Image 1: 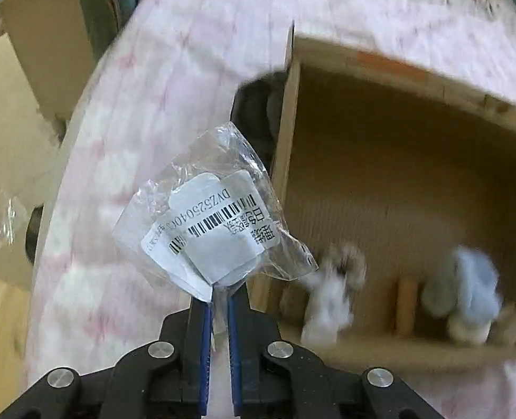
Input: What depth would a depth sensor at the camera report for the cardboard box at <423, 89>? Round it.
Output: 21 cm.
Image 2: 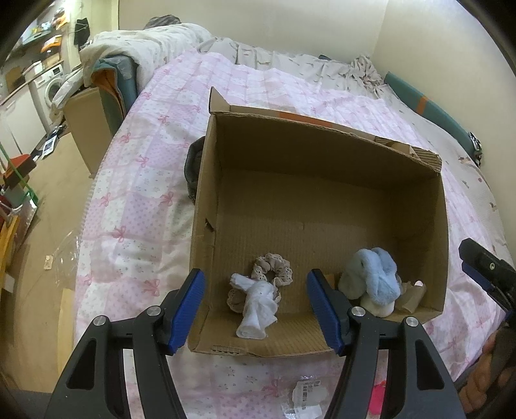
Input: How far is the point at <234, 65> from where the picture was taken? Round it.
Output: 63 cm.
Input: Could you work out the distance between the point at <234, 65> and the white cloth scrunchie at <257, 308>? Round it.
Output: 85 cm.
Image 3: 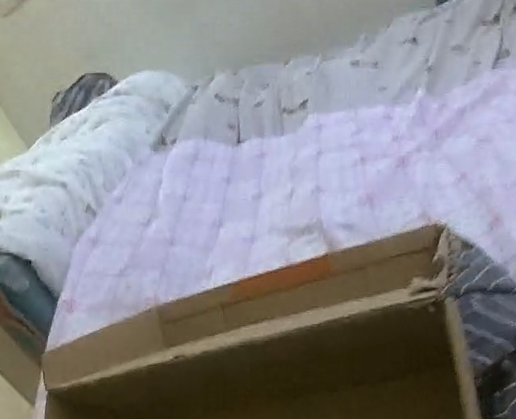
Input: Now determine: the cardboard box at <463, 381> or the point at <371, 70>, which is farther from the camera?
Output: The point at <371, 70>.
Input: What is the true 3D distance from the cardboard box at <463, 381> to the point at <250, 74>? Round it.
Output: 126 cm.
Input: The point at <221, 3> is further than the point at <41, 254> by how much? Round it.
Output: 96 cm.
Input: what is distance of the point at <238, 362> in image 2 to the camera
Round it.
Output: 16 cm.
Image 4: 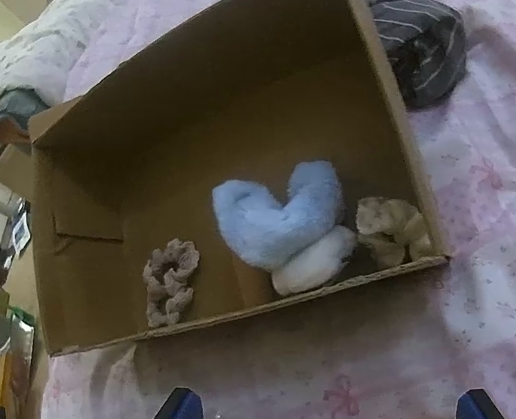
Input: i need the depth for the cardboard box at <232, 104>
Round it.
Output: 33 cm.
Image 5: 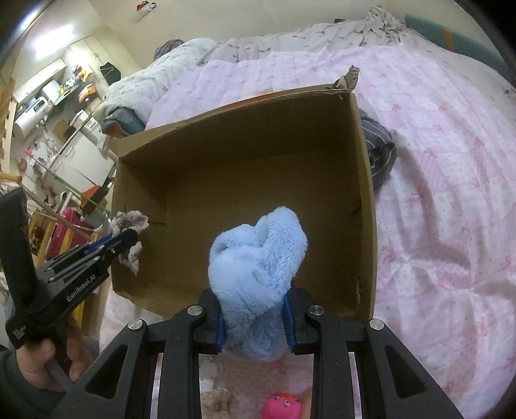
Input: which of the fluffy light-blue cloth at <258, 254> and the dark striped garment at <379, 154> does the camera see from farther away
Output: The dark striped garment.
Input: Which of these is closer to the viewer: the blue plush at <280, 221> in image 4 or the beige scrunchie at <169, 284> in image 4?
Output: The blue plush.
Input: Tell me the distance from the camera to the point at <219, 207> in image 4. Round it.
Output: 24 cm.
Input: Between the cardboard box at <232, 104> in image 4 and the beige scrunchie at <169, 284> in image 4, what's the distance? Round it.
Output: 16 cm.
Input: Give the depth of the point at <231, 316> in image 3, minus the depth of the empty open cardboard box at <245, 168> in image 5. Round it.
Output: 21 cm.
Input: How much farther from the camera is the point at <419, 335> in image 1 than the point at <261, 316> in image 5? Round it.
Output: 17 cm.
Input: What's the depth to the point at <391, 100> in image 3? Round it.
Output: 95 cm.
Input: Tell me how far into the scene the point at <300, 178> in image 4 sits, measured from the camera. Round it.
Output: 24 cm.
